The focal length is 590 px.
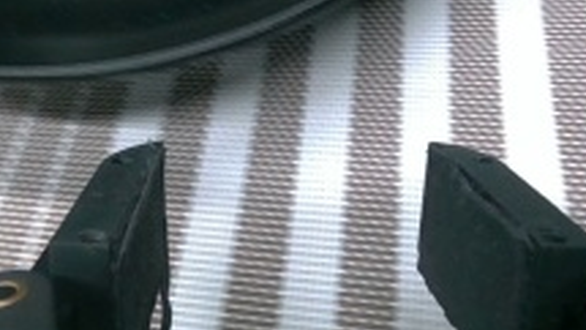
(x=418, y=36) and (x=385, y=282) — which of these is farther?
(x=418, y=36)

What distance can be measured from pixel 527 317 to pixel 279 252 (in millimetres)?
62

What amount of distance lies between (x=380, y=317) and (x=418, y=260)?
0.047 ft

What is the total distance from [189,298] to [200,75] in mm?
58

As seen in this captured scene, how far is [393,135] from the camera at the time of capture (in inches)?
5.44

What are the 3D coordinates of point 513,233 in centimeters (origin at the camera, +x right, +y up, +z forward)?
(2.6, -0.8, 7.2)

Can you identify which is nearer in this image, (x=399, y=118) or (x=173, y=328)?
(x=173, y=328)

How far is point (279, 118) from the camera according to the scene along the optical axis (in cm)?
14.2

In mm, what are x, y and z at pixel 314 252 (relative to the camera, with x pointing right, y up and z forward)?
(4, -18, 126)

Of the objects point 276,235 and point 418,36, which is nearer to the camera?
point 276,235

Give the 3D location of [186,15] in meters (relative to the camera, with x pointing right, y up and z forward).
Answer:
(-0.026, 0.037, 0.142)

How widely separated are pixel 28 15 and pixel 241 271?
0.286 ft

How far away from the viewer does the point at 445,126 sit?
13.9 cm

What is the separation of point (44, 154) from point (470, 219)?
0.10 meters

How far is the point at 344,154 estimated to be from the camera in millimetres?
137

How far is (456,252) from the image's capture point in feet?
0.28

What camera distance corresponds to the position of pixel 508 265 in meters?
0.07

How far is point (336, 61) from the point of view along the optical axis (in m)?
0.15

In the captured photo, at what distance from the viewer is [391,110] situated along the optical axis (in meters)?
0.14

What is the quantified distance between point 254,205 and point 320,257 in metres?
0.02

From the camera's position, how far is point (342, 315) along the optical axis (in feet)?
0.39
